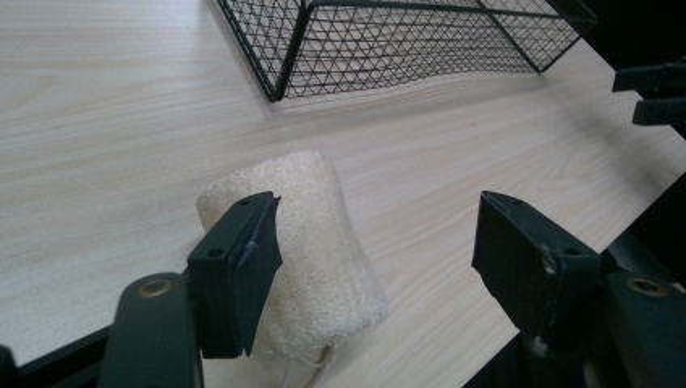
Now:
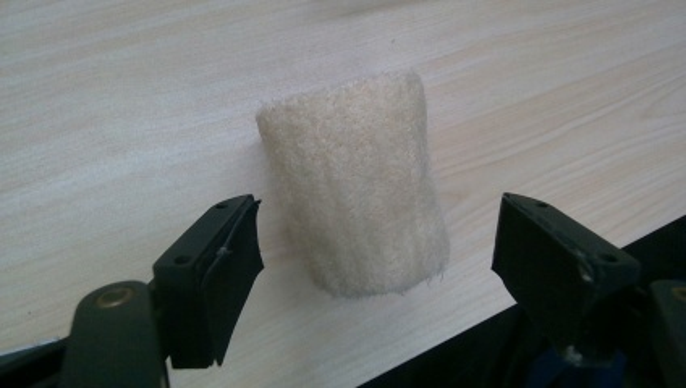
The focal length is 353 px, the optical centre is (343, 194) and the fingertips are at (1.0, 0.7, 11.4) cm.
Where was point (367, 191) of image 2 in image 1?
[300, 238]
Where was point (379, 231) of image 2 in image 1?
[316, 272]
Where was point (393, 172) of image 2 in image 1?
[321, 221]
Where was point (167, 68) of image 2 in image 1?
[109, 184]
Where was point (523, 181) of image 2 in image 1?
[440, 259]
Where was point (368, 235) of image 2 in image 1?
[306, 276]
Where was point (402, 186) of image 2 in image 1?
[330, 233]
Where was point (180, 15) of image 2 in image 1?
[127, 144]
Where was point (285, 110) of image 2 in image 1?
[224, 183]
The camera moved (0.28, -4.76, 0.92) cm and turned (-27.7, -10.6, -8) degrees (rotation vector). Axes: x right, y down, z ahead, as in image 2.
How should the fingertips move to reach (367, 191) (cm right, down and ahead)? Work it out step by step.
In image 1: (300, 238)
Lens distortion: small
Corrected for the turn = (300, 238) rotated by (27.7, 10.6, 8) degrees = (373, 60)
Disparity in y = 60 - 191 = -131 px
Pixels from centre = 60 - 194 = -134 px
Depth = (focal length * move down - pixels from centre * move ahead) / disparity = (353 * (-4.76) - (-134) * 0.92) / (-131) = (-1680.28 - (-123.28)) / (-131) = -1557 / (-131) = 11.9 cm
Right of the camera = (x - centre x) * depth / focal length = (367 - 343) * 11.9 / 353 = 0.8 cm
Down from the camera = (y - centre y) * depth / focal length = (191 - 194) * 11.9 / 353 = -0.1 cm
Offset = (right, down, depth) - fingertips = (0.8, -0.1, 11.9) - (1.0, 0.7, 11.4) = (-0.2, -0.8, 0.5) cm
Would the fingertips close on that exact spot? maybe
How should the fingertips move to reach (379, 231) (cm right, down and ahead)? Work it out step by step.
In image 1: (316, 272)
Lens distortion: small
Corrected for the turn = (316, 272) rotated by (27.7, 10.6, 8) degrees = (384, 98)
Disparity in y = 98 - 231 = -133 px
Pixels from centre = 98 - 194 = -96 px
Depth = (focal length * move down - pixels from centre * move ahead) / disparity = (353 * (-4.76) - (-96) * 0.92) / (-133) = (-1680.28 - (-88.32)) / (-133) = -1591.96 / (-133) = 12.0 cm
Right of the camera = (x - centre x) * depth / focal length = (379 - 343) * 12.0 / 353 = 1.2 cm
Down from the camera = (y - centre y) * depth / focal length = (231 - 194) * 12.0 / 353 = 1.3 cm
Offset = (right, down, depth) - fingertips = (1.2, 1.3, 12.0) - (1.0, 0.7, 11.4) = (0.2, 0.6, 0.6) cm
Would the fingertips close on that exact spot? yes
